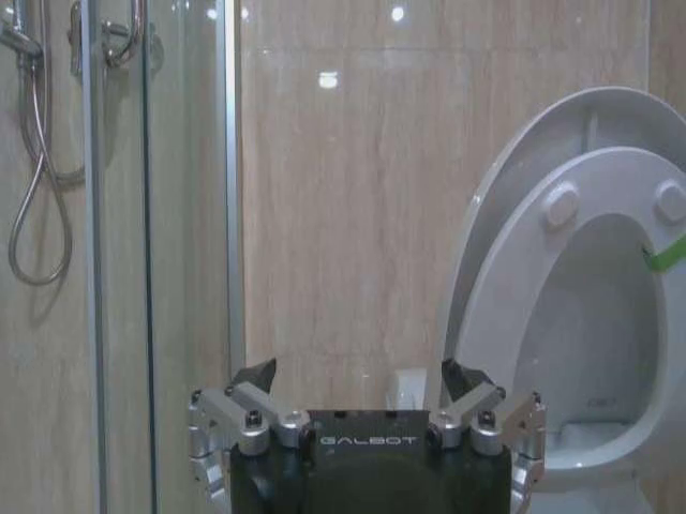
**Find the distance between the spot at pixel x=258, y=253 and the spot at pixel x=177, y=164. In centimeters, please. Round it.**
approx 28cm

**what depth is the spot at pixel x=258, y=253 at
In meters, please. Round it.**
0.89m, roughly.

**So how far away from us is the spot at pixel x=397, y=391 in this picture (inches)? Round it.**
About 30in from the camera.

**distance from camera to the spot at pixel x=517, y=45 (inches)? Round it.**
35in, roughly.

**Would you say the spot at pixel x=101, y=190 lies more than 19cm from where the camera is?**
yes

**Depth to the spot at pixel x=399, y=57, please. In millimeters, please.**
It's roughly 892mm from the lens.

